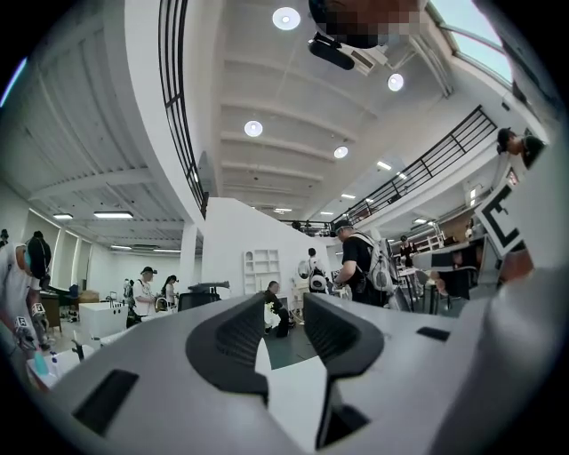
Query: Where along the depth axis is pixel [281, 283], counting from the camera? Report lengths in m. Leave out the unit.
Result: 3.738
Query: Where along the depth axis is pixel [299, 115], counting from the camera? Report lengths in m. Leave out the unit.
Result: 4.154
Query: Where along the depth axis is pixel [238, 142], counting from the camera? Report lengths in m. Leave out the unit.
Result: 5.160
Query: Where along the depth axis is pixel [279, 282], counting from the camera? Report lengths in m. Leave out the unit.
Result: 3.729
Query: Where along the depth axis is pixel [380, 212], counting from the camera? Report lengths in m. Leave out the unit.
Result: 4.396
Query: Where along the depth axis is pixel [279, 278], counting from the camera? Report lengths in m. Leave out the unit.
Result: 3.768
